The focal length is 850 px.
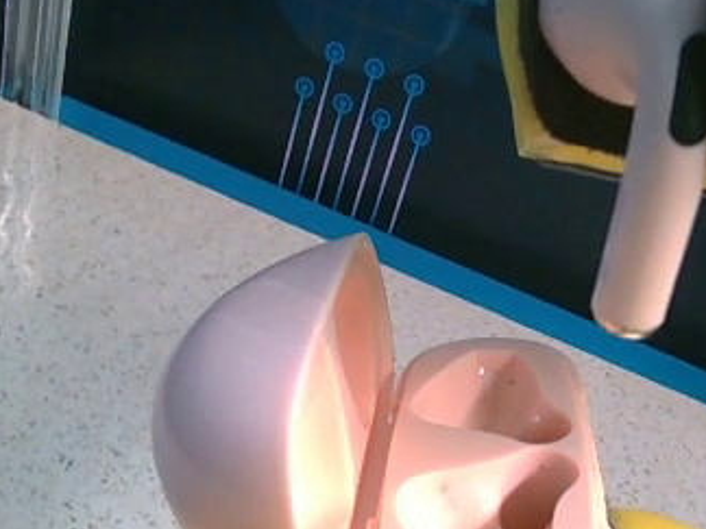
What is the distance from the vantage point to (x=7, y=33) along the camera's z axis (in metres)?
0.798

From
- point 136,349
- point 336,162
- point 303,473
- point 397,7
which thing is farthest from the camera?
point 336,162

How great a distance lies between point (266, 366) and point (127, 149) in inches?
29.66

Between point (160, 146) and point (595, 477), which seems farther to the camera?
point (160, 146)

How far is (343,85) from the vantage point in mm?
731

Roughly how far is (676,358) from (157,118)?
0.516 metres

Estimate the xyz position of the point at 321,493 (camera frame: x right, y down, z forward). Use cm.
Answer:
(-0.2, 1.7, 6.6)

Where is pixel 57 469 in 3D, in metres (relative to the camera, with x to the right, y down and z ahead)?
(-0.142, 0.100, 0.440)

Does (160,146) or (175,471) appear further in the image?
(160,146)

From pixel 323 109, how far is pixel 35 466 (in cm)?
40.6

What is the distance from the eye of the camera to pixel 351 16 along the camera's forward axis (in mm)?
705

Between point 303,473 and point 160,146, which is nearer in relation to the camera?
point 303,473

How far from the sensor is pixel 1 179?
26.14 inches

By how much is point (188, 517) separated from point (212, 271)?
0.568 metres

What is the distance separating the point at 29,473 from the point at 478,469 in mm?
403

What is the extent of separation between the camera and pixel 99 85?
2.720ft

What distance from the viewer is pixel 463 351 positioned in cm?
9.6

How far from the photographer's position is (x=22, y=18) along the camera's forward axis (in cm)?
79.1

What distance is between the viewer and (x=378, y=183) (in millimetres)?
751

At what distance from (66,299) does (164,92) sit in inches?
11.94

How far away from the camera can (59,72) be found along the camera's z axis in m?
0.826

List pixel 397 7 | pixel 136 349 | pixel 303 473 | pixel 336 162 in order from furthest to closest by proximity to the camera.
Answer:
pixel 336 162, pixel 397 7, pixel 136 349, pixel 303 473

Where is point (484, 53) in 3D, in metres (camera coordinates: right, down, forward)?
(0.106, -0.170, 0.671)
